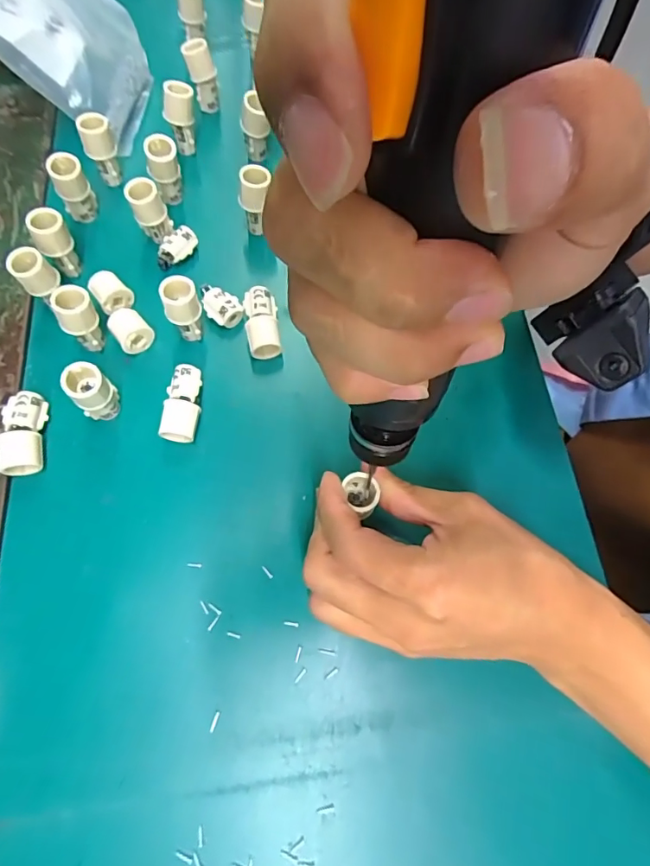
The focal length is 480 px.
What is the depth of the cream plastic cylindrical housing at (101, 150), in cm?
31.7
